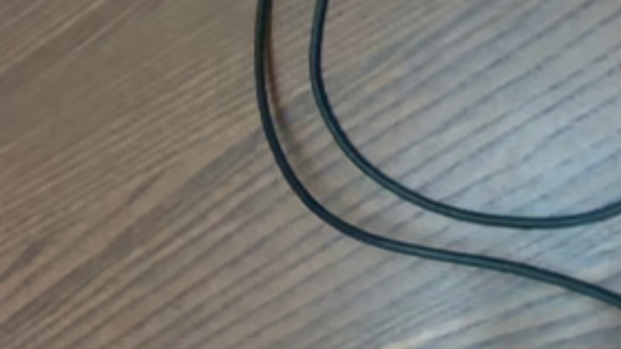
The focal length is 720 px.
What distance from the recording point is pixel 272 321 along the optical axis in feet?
1.067

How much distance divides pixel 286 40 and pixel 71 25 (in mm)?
126

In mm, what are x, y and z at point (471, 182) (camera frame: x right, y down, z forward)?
(68, 3, 297)

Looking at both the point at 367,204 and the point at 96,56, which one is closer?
the point at 367,204

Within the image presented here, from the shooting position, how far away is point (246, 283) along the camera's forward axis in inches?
13.09

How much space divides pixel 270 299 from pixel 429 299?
74mm

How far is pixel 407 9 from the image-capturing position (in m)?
0.318

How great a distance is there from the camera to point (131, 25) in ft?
1.237

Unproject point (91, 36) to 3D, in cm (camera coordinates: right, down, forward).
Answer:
(-11.2, -7.2, 38.6)

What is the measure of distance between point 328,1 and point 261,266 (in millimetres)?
126

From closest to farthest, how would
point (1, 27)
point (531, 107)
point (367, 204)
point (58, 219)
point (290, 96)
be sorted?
point (531, 107), point (367, 204), point (290, 96), point (58, 219), point (1, 27)

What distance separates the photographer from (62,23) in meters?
0.395

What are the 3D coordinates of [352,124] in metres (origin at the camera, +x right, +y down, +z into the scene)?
(0.020, -0.022, 0.322)

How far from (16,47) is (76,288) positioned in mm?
137

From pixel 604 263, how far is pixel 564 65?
83mm

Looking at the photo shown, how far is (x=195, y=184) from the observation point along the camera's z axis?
13.77 inches

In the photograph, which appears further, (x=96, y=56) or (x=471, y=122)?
(x=96, y=56)

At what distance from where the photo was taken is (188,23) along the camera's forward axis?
36.4 cm

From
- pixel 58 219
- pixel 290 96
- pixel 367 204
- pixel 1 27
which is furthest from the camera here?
pixel 1 27

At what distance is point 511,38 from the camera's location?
29.8 centimetres

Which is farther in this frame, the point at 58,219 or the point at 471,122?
the point at 58,219

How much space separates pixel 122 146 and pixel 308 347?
5.46 inches

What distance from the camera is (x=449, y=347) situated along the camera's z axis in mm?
292
